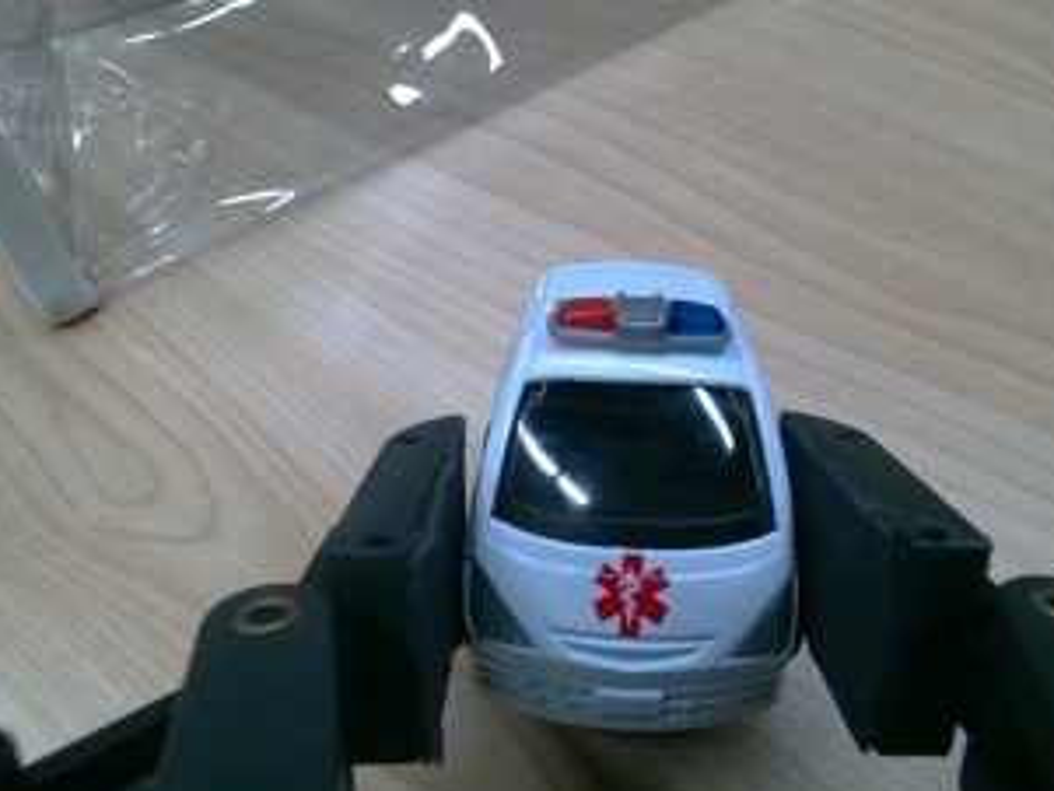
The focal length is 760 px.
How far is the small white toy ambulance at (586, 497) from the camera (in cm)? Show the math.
Physical size ≈ 3.4 cm
Endpoints: (474, 497), (789, 497)
Size in the image = 789 - 474 = 315 px
Depth = focal length × physical size / size in the image = 760 × 3.4 / 315 = 8.2 cm
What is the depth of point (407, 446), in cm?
9.0
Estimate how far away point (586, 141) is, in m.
0.19
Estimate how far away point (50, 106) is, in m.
0.20
